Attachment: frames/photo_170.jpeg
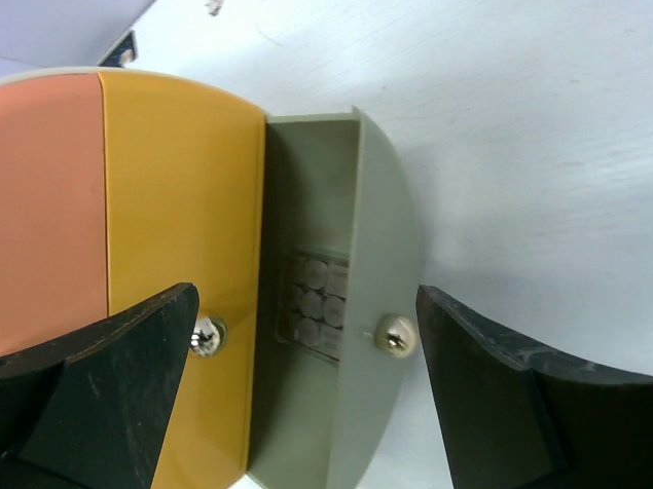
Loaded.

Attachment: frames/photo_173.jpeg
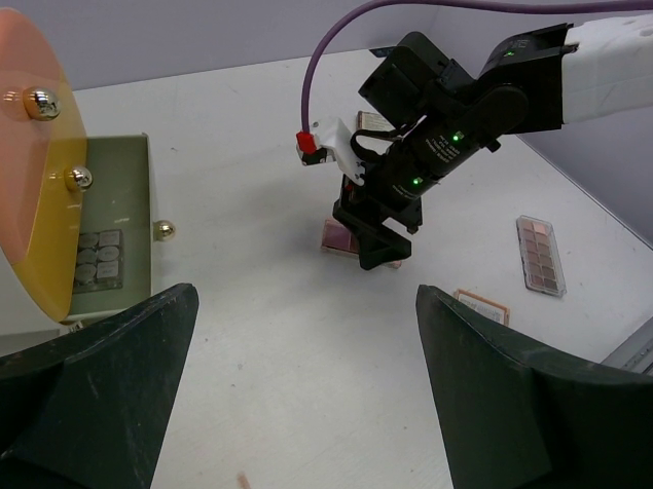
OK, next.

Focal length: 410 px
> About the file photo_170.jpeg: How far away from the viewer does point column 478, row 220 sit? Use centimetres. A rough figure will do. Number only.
24
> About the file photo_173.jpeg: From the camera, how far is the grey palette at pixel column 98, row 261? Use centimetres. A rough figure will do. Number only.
38
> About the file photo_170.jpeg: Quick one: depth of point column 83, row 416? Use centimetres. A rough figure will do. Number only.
8
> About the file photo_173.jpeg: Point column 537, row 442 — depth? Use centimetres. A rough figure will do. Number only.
7
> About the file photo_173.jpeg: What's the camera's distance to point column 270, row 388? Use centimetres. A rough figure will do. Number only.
40
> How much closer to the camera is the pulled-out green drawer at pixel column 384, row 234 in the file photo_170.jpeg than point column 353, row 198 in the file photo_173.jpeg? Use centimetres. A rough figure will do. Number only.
21
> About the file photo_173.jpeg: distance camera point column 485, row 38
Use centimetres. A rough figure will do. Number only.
82
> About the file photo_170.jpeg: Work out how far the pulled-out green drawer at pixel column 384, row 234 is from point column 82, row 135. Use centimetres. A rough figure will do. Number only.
13
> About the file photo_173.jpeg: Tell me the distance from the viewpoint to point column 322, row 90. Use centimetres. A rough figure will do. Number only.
72
